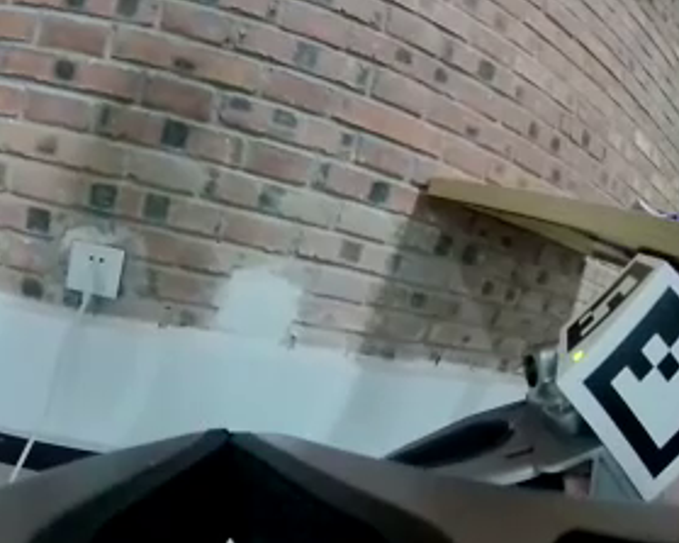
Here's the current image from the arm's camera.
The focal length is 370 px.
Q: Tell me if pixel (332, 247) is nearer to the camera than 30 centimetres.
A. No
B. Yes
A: A
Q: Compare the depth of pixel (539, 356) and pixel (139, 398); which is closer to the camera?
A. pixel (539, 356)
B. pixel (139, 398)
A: A
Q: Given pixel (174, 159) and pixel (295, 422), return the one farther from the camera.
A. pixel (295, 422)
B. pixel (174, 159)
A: A
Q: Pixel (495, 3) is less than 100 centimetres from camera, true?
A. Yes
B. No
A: A
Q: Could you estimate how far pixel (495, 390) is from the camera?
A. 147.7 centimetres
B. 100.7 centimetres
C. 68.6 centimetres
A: B
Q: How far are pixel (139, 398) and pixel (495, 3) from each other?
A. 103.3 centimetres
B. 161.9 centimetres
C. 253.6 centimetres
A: A
